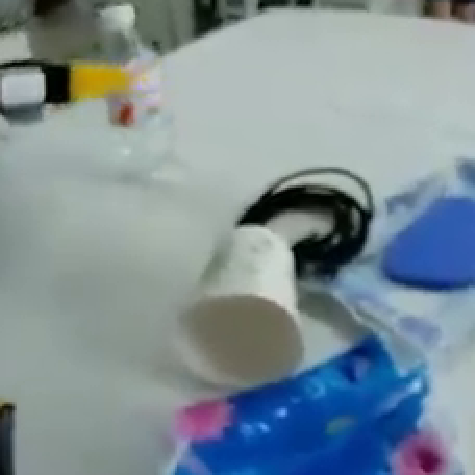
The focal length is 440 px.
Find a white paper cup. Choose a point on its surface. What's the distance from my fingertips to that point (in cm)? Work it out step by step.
Where the fingertips would meet: at (276, 398), depth: about 12.8 cm
White paper cup: at (240, 305), depth: about 21.4 cm
Forward = object depth - fingertip depth = 21.4 - 12.8 = 8.6 cm
Right of the fingertips: about -1.1 cm
Down from the fingertips: about -1.2 cm
Distance = sqrt(forward^2 + right^2 + down^2) = sqrt(8.6^2 + (-1.1)^2 + (-1.2)^2) = 8.8 cm
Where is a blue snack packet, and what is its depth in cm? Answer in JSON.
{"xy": [311, 465], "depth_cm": 17.2}
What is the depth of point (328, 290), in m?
0.27
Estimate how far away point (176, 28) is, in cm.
355.2
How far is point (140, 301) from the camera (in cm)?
31.1
